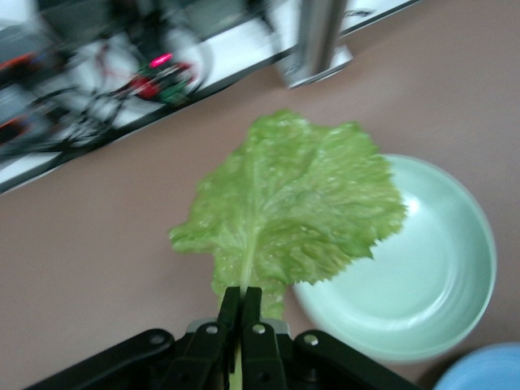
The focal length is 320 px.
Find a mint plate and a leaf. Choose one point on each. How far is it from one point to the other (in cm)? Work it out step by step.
Mint plate: at (439, 318), depth ≈ 30.1 cm
Leaf: at (292, 203), depth ≈ 16.7 cm
Difference across the image ≈ 19.1 cm
Depth difference = 30.1 − 16.7 = 13.4 cm
Total distance = √(difference across the image² + depth difference²) = √(19.1² + 13.4²) = 23.3 cm
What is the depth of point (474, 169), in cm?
34.8
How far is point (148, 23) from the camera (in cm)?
36.3
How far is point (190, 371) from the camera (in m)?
0.087
